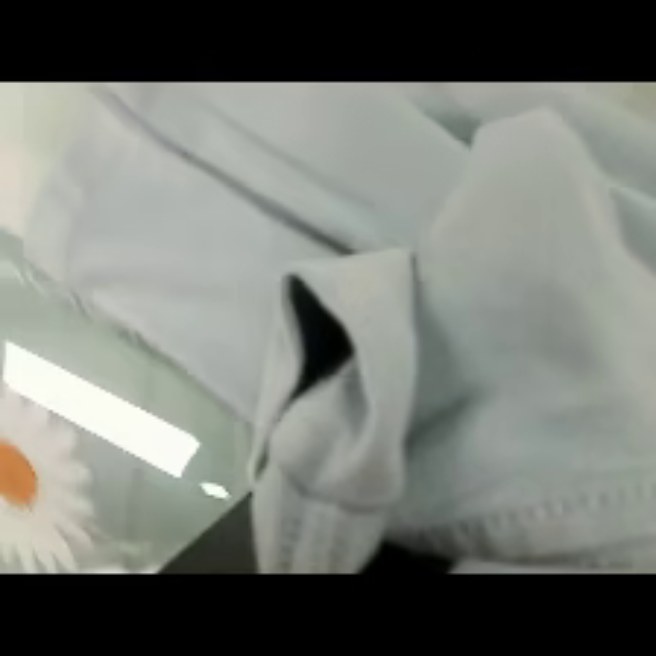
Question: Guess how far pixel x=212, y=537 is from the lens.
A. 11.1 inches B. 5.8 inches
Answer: B.

